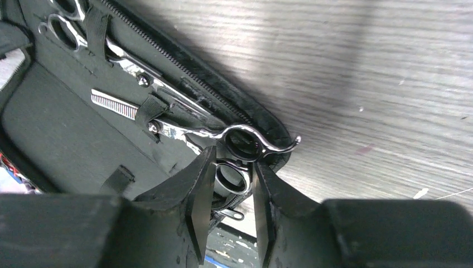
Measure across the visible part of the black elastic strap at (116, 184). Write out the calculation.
True size ~ 1.9 cm
Edges: (109, 177), (124, 191)
Apparent size = sqrt((124 - 109)**2 + (191 - 177)**2) = 21 px
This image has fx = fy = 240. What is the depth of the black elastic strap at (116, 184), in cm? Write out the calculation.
Depth = focal length * true size / apparent size = 240 * 1.9 / 21 = 21.7 cm
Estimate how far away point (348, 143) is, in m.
0.123
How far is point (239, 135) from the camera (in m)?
0.141
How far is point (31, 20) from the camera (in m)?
0.174
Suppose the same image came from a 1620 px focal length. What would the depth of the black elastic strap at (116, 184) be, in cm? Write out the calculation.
Depth = focal length * true size / apparent size = 1620 * 1.9 / 21 = 146.6 cm
